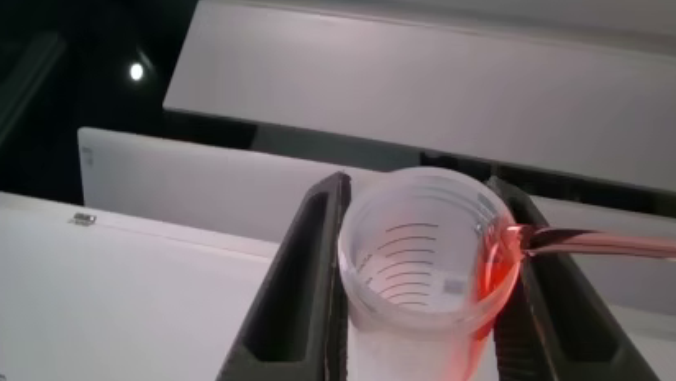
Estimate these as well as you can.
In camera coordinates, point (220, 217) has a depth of 121 centimetres.
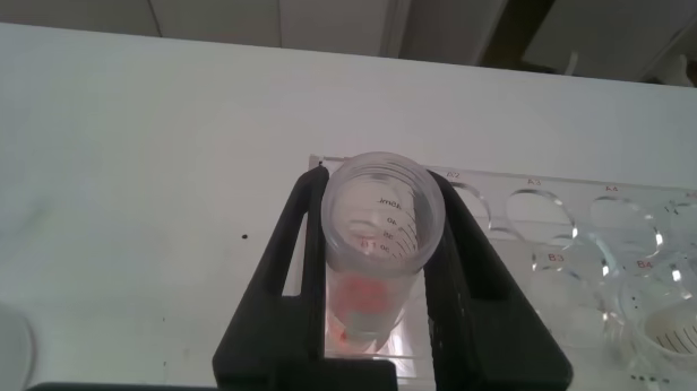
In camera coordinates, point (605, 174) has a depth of 26 centimetres.
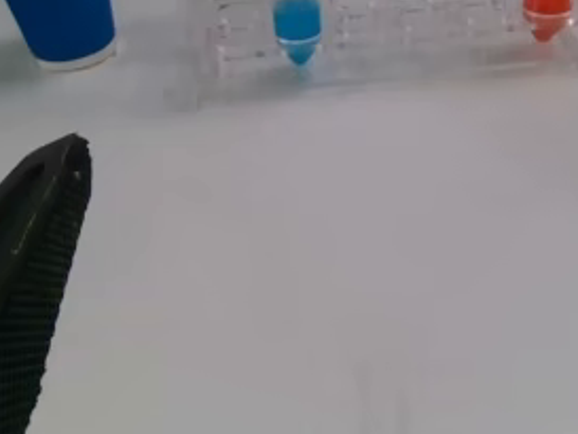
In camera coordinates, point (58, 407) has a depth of 27 centimetres.
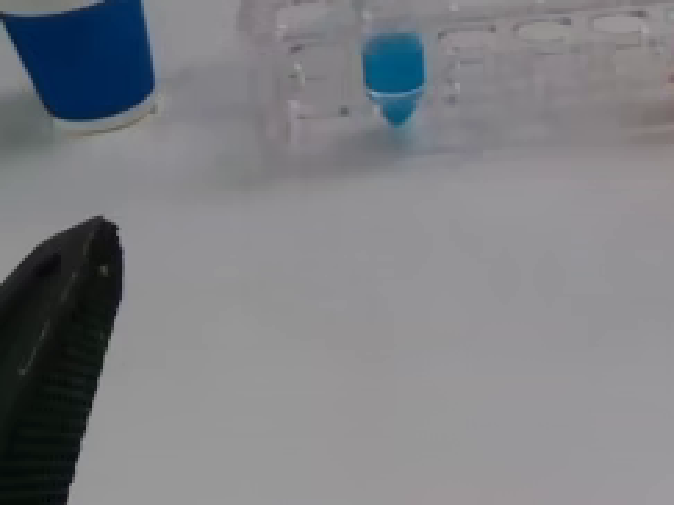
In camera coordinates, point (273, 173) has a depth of 42 centimetres.
